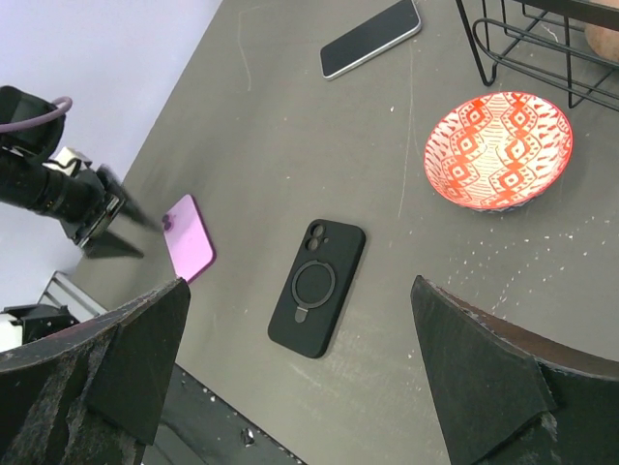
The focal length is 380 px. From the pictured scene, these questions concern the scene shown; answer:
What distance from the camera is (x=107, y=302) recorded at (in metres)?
0.620

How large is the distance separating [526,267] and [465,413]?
0.899 feet

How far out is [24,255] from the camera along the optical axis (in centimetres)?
69.3

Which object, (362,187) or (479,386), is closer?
(479,386)

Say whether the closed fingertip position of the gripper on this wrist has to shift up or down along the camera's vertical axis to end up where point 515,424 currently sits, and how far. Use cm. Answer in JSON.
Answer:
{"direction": "down", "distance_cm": 1.9}

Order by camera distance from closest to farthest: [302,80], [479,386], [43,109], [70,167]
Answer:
[479,386] < [43,109] < [70,167] < [302,80]

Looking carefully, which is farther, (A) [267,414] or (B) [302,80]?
(B) [302,80]

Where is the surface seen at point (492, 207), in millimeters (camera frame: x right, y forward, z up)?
(149, 306, 23)

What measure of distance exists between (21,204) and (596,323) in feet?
1.894

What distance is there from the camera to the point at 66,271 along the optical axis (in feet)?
2.469

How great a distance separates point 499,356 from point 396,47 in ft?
1.672

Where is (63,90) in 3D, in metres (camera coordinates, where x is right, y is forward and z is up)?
(-0.442, 0.672, 0.260)

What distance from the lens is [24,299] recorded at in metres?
0.712

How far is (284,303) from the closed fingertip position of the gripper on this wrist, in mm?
288

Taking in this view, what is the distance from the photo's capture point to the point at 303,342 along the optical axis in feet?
1.315

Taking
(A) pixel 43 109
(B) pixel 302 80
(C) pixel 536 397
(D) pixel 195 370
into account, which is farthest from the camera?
(B) pixel 302 80

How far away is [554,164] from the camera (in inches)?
12.46

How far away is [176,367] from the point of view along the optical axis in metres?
0.489

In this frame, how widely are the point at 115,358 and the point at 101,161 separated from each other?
768mm

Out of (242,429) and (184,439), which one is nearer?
(242,429)

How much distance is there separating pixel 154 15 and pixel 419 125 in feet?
2.063

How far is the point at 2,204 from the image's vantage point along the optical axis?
2.134ft

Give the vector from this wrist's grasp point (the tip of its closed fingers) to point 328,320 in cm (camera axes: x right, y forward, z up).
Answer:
(2.3, 24.6, -6.8)

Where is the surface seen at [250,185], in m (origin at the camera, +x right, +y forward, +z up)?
(-0.086, 0.549, 0.073)

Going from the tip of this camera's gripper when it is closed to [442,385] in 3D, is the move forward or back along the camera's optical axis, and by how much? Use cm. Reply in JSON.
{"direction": "back", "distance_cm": 3.1}

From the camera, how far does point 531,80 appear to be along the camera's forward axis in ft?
1.273

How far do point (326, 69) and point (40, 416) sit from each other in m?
0.560
